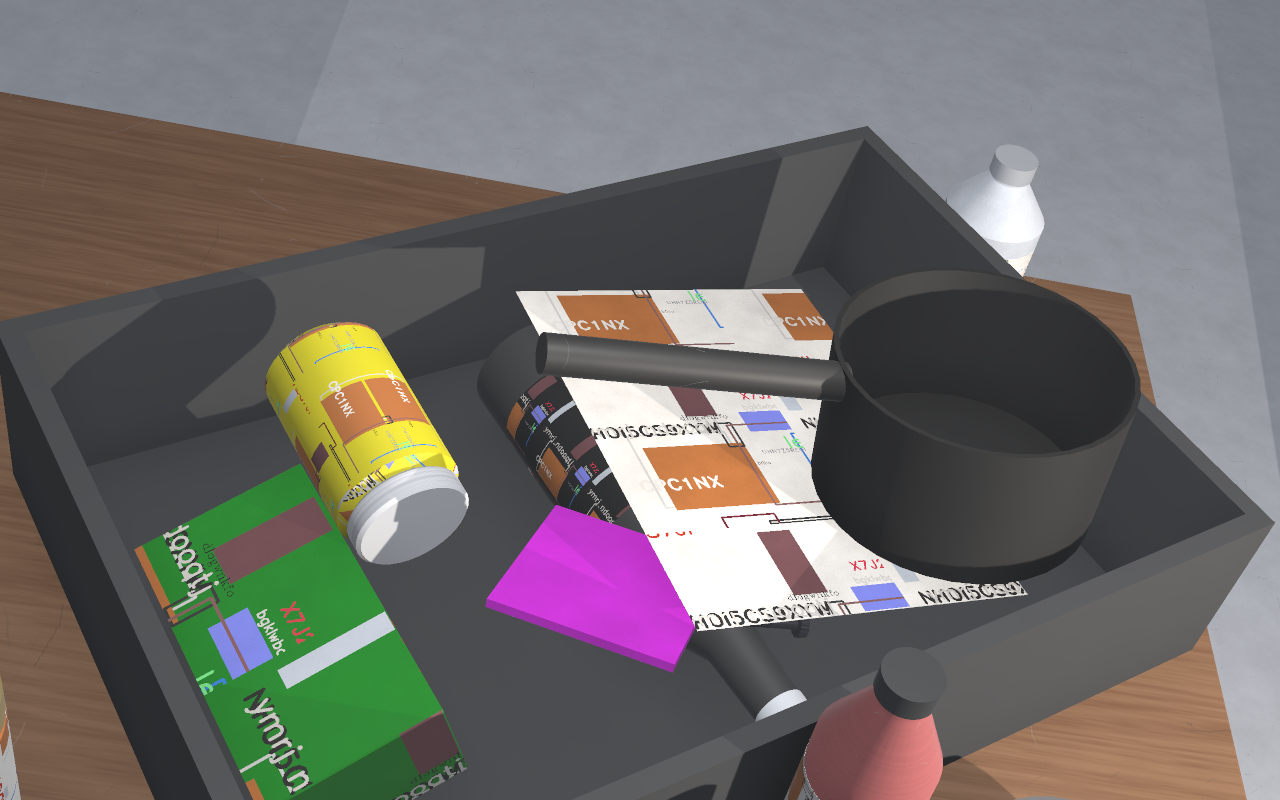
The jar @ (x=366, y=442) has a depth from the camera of 33 in.
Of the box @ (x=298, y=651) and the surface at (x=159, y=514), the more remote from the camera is the surface at (x=159, y=514).
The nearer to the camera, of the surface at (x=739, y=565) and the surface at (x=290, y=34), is the surface at (x=739, y=565).
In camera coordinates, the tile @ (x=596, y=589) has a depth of 34 in.
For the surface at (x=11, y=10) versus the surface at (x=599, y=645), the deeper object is the surface at (x=11, y=10).
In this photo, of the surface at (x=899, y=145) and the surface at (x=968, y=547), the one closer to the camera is the surface at (x=968, y=547).
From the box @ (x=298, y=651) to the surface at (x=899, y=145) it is 85 in.
